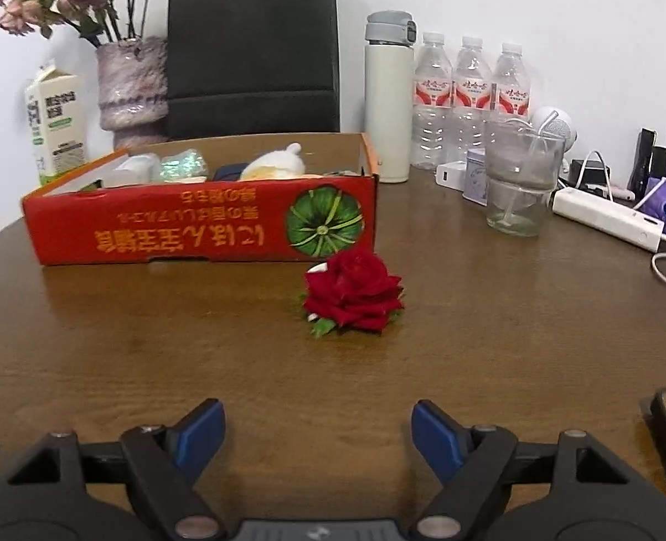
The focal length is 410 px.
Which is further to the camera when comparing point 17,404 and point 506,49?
point 506,49

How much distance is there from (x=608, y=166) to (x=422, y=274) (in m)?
0.57

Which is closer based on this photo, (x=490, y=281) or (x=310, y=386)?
(x=310, y=386)

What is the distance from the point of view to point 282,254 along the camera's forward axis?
31.7cm

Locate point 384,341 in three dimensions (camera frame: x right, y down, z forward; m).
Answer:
(0.030, 0.041, 0.233)

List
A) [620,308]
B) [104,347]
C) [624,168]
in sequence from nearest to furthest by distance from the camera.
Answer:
[104,347] → [620,308] → [624,168]

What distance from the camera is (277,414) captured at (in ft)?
0.59

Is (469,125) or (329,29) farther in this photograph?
(469,125)

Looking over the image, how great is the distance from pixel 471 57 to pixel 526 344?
0.50 m

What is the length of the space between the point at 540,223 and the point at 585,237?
0.233ft

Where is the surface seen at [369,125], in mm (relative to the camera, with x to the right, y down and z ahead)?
(48, -190, 513)

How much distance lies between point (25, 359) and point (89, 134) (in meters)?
0.61

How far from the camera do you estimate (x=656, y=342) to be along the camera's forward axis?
0.736 feet

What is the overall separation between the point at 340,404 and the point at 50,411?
0.15m

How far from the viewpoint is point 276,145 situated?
49.1 centimetres

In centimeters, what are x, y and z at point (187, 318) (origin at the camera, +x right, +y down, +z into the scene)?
(-9.3, 3.0, 25.2)

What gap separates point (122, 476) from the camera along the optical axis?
0.253 ft

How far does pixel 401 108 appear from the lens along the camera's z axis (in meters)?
0.49

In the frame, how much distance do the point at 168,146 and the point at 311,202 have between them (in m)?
0.30

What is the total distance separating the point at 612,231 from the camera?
1.308 feet

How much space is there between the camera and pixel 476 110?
0.56 meters

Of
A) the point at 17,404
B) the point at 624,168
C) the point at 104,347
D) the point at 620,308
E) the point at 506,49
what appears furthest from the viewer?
the point at 624,168

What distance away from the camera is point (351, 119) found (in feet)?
2.11
